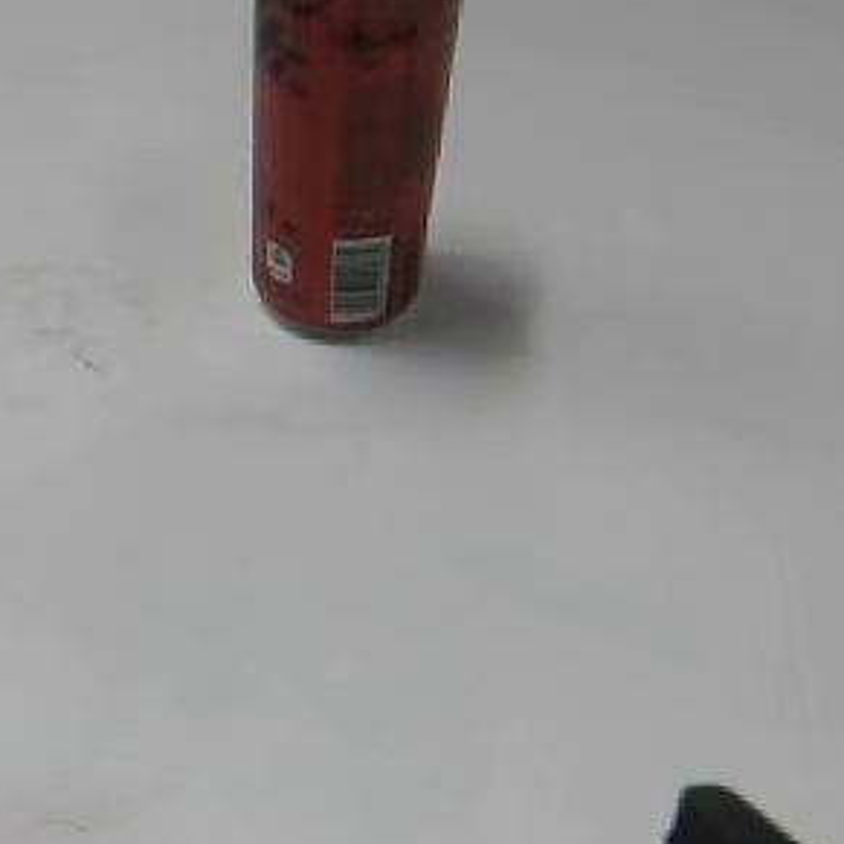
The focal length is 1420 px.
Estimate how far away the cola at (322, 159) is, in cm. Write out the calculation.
True size ≈ 5.3 cm
Endpoints: (253, 159), (439, 159)
Apparent size = 439 − 253 = 186 px
Depth = focal length × true size / apparent size = 1420 × 5.3 / 186 = 40.5 cm
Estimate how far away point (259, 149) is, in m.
0.41
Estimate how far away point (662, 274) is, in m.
0.47
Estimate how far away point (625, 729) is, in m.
0.37
